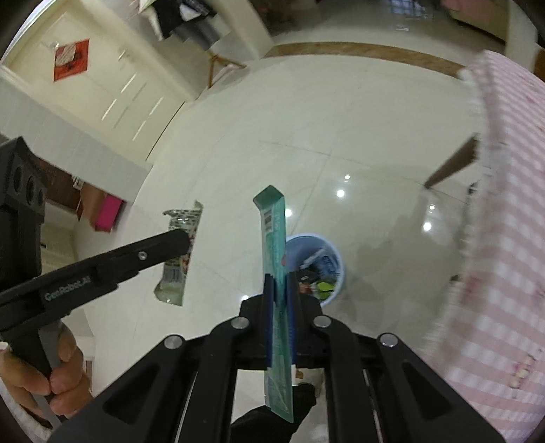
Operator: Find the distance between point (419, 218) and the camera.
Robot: 0.75 m
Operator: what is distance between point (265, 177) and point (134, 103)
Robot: 1.64 m
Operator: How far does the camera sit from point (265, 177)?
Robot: 1.14 m
